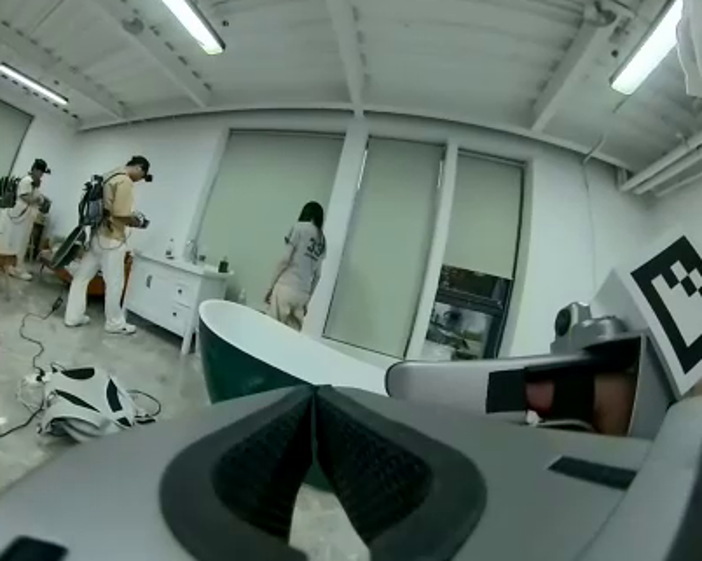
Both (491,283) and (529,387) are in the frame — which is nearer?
(529,387)

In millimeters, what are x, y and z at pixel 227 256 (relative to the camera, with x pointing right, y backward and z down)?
(-1405, -2797, -268)

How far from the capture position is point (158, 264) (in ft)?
7.04

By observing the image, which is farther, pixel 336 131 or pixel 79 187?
pixel 79 187

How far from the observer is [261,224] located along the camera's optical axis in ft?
9.08

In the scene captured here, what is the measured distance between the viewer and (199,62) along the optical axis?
200.3 cm

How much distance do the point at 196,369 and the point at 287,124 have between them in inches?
107.96

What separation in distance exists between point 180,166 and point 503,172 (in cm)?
382.7

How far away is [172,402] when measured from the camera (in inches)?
52.46

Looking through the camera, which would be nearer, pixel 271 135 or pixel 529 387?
pixel 529 387

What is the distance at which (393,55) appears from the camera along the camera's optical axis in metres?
1.81

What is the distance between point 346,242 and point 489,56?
6.809ft

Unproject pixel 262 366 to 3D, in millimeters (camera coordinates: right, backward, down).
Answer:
(-354, -1026, 359)

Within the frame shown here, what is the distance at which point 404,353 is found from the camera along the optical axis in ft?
8.06

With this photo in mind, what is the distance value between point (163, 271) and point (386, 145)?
2.62m

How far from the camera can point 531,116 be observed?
2018 millimetres

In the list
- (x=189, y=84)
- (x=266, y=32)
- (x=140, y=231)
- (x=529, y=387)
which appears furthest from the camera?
(x=140, y=231)

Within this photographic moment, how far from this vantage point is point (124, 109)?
2780 millimetres

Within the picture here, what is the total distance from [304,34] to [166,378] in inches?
117.86

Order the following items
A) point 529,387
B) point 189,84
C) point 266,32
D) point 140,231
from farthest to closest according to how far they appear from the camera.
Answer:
point 140,231, point 189,84, point 266,32, point 529,387

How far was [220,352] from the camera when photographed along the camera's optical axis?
3.471ft

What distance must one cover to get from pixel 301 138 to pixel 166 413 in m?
2.93

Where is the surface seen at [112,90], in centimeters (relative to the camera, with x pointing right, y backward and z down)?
(-343.3, -232.7, -278.6)
